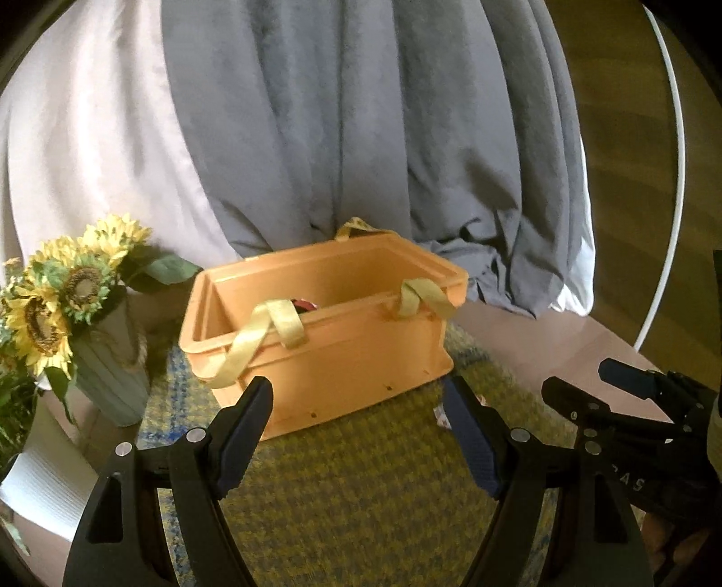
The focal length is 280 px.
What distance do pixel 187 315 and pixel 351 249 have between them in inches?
9.72

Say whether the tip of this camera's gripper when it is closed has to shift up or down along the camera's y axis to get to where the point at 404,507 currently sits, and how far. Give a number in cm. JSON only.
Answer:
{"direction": "down", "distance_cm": 14.7}

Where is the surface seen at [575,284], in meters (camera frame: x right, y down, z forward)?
(0.455, -0.047, 0.449)

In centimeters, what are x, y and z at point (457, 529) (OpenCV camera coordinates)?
(8.7, 19.5, 17.3)

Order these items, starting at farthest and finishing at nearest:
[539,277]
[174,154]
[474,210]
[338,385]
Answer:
[474,210] → [539,277] → [174,154] → [338,385]

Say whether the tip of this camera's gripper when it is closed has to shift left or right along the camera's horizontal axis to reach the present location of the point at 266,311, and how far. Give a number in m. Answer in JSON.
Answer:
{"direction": "left", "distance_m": 0.072}

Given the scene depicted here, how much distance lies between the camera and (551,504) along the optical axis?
6.61 inches

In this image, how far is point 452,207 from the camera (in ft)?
1.54

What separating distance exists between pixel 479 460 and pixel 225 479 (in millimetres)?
76

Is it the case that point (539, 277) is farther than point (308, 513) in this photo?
Yes

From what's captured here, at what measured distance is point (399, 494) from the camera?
214mm

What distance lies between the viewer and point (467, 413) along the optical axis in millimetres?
84

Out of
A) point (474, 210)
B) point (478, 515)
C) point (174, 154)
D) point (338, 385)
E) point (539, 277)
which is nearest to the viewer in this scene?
point (478, 515)

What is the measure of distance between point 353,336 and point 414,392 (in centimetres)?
13.3

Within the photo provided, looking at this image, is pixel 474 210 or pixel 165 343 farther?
pixel 474 210

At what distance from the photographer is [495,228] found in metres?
0.48

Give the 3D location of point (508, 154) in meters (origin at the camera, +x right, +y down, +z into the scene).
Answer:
(0.246, -0.249, 0.355)

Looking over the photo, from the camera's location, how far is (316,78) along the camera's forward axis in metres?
0.29

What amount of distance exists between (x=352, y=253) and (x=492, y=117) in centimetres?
32.0

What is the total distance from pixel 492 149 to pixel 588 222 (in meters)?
0.26

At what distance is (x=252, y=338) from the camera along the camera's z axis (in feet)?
0.66

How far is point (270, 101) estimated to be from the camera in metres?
0.28

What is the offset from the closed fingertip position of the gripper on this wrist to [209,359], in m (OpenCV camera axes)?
(-0.120, 0.008, 0.068)

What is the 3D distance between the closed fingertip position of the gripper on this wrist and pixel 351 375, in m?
0.16

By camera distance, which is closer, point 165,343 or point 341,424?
point 341,424

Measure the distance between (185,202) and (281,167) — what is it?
0.577 feet

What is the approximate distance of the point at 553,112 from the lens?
0.870 feet
